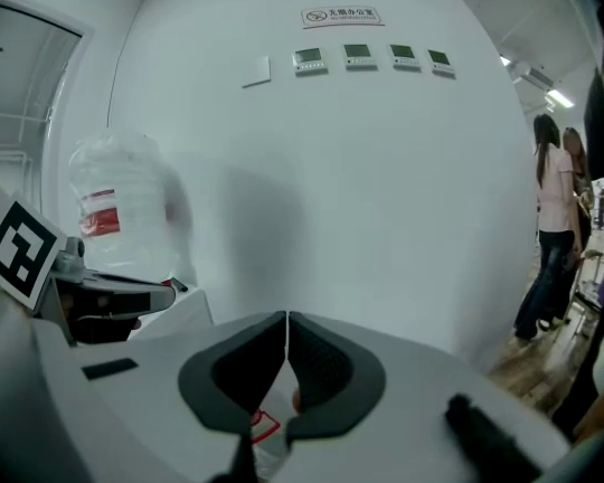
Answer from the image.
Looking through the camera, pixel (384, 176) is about 37.5 centimetres away.
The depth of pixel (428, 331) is 44.8 centimetres.
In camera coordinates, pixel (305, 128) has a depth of 36.8 centimetres.
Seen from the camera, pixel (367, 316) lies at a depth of 45.7 centimetres.
